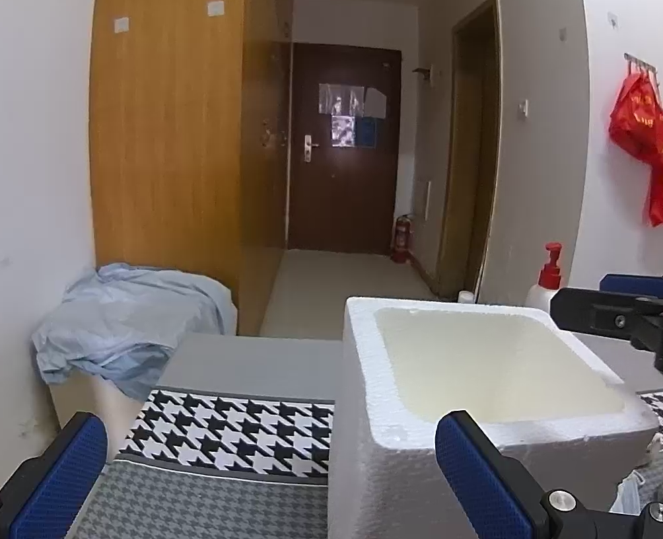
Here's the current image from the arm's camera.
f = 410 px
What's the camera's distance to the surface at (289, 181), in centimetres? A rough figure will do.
382
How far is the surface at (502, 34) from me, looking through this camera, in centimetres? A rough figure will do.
183
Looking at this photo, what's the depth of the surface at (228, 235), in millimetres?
1416
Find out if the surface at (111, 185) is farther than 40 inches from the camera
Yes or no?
Yes
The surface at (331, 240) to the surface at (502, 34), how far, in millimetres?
2589
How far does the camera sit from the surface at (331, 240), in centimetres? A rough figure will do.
400
